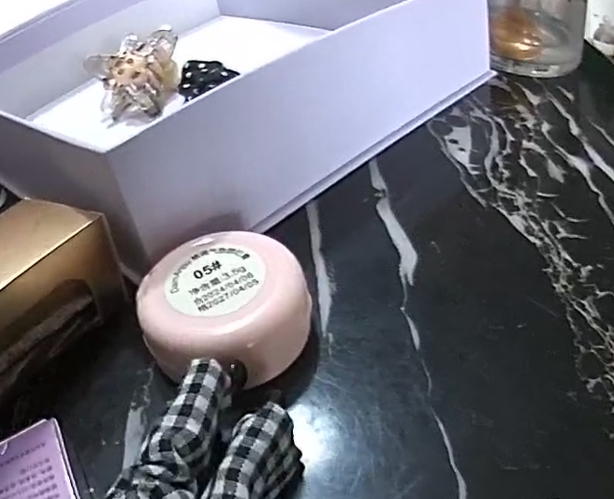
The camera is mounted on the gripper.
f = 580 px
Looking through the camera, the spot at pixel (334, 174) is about 9 inches away.
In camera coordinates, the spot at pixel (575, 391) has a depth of 6 inches.
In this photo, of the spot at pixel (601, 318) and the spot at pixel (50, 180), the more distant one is the spot at pixel (50, 180).
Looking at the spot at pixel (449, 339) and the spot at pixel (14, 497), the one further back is the spot at pixel (449, 339).
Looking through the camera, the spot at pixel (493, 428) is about 6 inches away.
